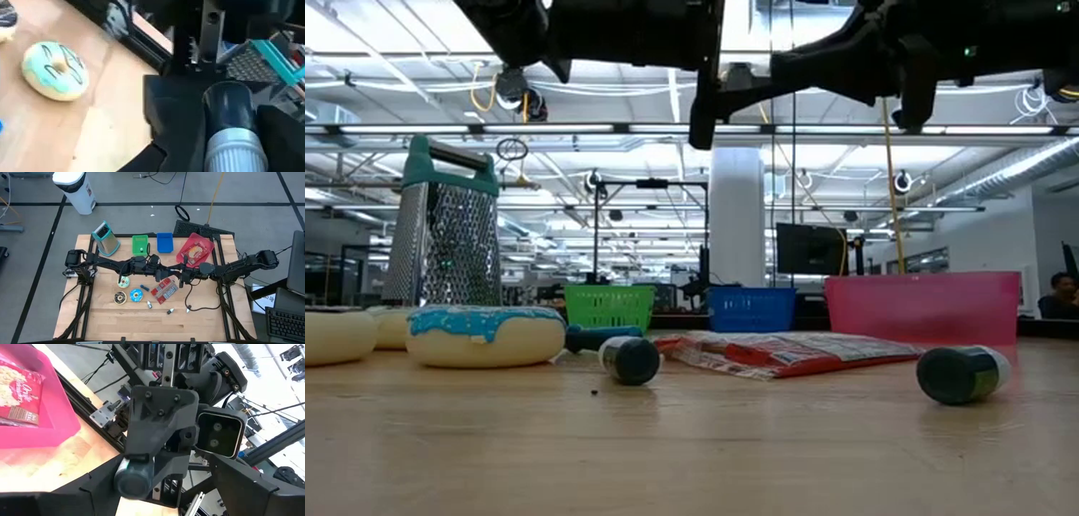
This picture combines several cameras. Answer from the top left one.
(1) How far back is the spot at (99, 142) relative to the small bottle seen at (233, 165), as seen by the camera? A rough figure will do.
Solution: 33 cm
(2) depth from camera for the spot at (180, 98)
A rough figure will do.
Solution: 14 cm
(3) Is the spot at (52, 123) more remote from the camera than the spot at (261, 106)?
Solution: yes
